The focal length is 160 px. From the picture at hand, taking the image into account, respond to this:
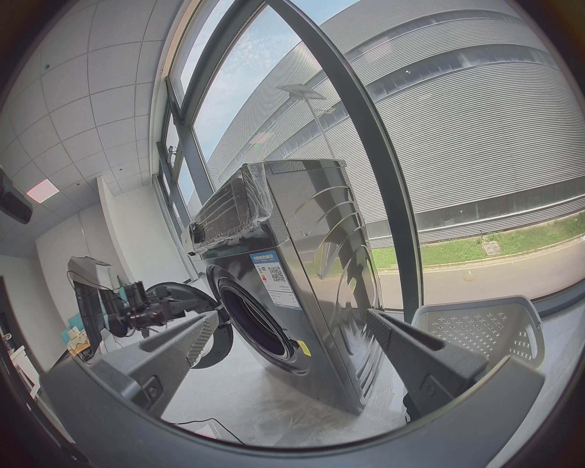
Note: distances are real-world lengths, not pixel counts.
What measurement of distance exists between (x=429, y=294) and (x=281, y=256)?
85.2cm

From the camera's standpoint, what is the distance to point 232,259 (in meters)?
0.336

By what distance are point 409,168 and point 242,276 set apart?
2.325 ft

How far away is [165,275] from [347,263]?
4979 millimetres

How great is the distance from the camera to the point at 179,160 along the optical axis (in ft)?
6.797

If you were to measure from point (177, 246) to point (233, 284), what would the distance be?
472.5 centimetres

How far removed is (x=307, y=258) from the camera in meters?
0.274

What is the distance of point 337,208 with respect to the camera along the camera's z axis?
392 mm

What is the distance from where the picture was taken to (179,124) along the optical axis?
1363 mm

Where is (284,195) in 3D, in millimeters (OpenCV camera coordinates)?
(-14, -64, 258)

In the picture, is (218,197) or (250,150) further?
(250,150)

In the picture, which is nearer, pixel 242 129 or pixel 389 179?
pixel 389 179

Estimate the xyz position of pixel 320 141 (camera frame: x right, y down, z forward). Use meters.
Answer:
(0.131, -0.433, 0.673)

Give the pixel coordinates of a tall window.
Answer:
(487, 153)

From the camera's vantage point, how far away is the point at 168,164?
8.420 ft

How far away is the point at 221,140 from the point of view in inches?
46.03

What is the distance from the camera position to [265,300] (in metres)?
0.323

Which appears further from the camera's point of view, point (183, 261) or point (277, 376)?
point (183, 261)
